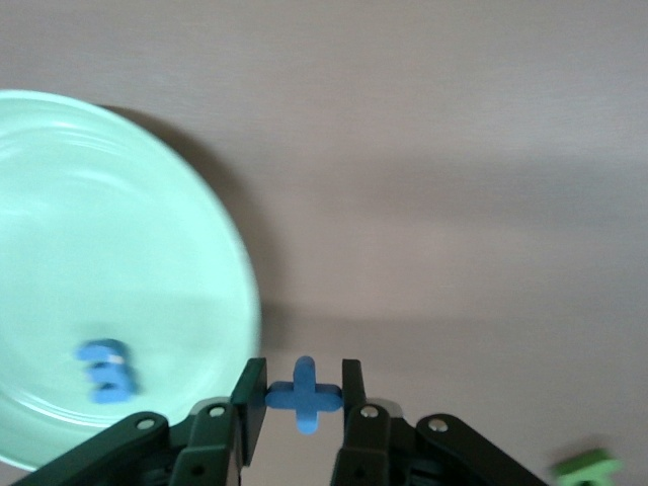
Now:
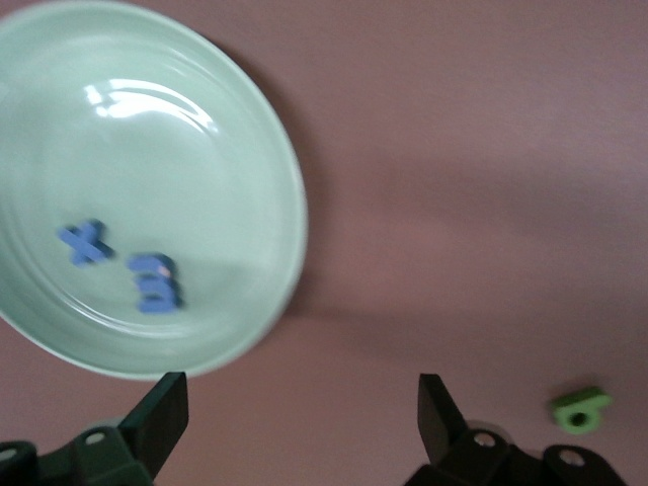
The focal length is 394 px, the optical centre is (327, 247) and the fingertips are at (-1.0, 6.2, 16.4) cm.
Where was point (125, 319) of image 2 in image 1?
[80, 411]
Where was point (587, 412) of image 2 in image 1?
[594, 479]
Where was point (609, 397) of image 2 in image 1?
[617, 460]
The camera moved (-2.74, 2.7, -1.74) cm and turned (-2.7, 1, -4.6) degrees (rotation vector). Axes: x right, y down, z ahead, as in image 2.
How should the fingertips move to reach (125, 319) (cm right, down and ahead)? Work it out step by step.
In image 1: (80, 411)
Lens distortion: small
Without the rotation = (80, 411) rotated by (2.7, -1, 4.6) degrees = (63, 371)
Shift in x = 63 - 125 = -62 px
Pixels from centre = 63 - 327 = -264 px
Depth = (focal length * move right - pixels from centre * move ahead) / shift = (394 * (-2.74) - (-264) * (-1.74)) / (-62) = (-1079.56 - 459.36) / (-62) = -1538.92 / (-62) = 24.8 cm
Right of the camera ~ -12.9 cm
Down from the camera ~ 4.6 cm
From the fingertips = (right, down, depth) - fingertips = (-12.9, 4.6, 24.8) - (-1.0, 6.2, 16.4) = (-11.9, -1.6, 8.4) cm
Between the fingers? no
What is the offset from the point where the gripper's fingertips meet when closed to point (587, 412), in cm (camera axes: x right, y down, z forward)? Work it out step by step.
In image 1: (594, 479)
Lens distortion: small
Without the rotation = (594, 479) rotated by (2.7, -1, 4.6) degrees = (559, 472)
Shift in y = 472 - 412 = 60 px
Pixels from centre = 472 - 247 = 225 px
Depth = (focal length * move down - pixels from centre * move ahead) / shift = (394 * 2.7 - 225 * (-1.74)) / 60 = (1063.8 - (-391.5)) / 60 = 1455.3 / 60 = 24.3 cm
Right of the camera ~ 16.3 cm
Down from the camera ~ 10.3 cm
From the fingertips = (right, down, depth) - fingertips = (16.3, 10.3, 24.3) - (-1.0, 6.2, 16.4) = (17.3, 4.1, 7.9) cm
Between the fingers? no
